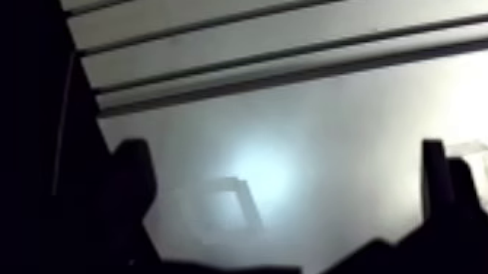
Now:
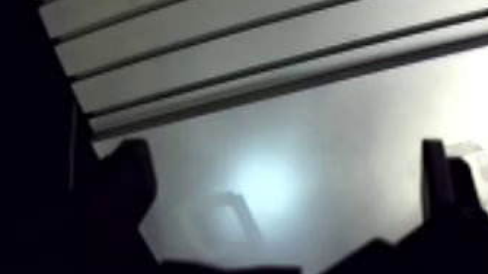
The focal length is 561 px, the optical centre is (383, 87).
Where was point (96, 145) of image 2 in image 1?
[102, 122]
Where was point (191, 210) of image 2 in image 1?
[193, 194]
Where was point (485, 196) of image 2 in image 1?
[487, 196]
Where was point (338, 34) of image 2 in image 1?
[357, 25]
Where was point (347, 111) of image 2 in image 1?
[359, 103]
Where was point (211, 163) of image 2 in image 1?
[218, 148]
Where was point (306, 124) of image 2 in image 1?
[318, 113]
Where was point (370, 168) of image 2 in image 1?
[377, 161]
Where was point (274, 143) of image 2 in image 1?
[284, 131]
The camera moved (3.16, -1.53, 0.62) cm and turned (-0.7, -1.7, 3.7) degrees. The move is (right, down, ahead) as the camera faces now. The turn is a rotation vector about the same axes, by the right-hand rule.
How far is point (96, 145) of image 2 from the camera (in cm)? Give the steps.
Same point in image 1: (102, 122)
Lens distortion: too large to triangulate
Depth by eye: about 61.3 cm
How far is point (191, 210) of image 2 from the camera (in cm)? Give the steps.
Same point in image 1: (193, 194)
Lens distortion: too large to triangulate
Depth by eye: about 65.6 cm
